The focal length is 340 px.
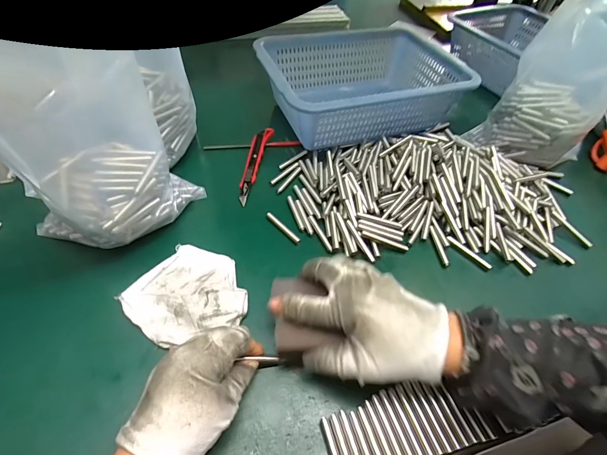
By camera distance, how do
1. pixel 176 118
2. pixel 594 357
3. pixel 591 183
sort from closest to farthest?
pixel 594 357
pixel 176 118
pixel 591 183

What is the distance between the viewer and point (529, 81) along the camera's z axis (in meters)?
0.51

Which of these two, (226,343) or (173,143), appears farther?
(173,143)

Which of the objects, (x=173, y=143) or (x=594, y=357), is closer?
(x=594, y=357)

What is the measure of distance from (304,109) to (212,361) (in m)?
0.33

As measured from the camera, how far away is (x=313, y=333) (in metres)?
0.28

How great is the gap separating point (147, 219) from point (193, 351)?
17.0 cm

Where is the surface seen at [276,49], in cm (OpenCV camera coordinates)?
(-4.6, -30.5, 57.4)

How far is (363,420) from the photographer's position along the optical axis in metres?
0.28

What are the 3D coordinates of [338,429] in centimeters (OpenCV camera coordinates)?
(2.8, 16.3, 27.0)

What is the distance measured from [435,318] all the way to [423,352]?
0.03 meters

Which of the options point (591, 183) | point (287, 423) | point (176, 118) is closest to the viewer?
point (287, 423)

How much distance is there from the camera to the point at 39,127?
1.335 feet

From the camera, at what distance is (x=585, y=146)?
0.59 m

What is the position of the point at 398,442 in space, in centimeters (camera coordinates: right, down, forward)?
(7.5, 17.1, 26.7)

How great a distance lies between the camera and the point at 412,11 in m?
1.01

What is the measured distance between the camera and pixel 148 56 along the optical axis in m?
0.46

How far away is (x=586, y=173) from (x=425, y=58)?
0.33 meters

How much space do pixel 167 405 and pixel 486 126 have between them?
1.893 ft

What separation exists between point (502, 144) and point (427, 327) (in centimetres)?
38.9

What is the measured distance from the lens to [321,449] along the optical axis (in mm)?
265

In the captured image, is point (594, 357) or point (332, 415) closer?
point (594, 357)

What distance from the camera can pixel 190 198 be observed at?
0.43 metres
